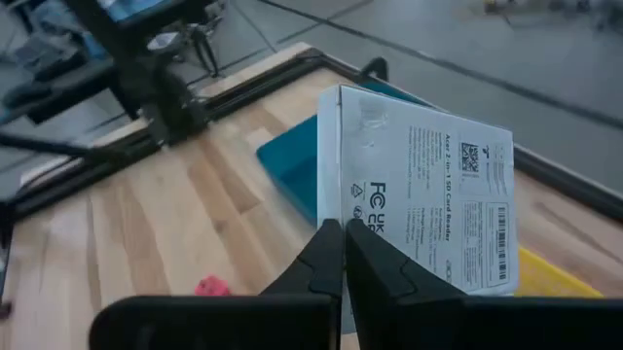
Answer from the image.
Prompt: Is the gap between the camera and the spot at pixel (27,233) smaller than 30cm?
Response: no

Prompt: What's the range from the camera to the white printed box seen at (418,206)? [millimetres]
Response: Approximately 122mm.

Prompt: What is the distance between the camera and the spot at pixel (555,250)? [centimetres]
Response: It's about 36.3cm away.

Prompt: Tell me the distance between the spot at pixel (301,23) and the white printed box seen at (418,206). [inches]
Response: Around 140.7in.

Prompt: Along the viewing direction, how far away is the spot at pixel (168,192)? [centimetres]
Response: Approximately 57.5cm.

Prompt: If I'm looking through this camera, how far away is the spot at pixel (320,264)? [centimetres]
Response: 7.1cm from the camera.

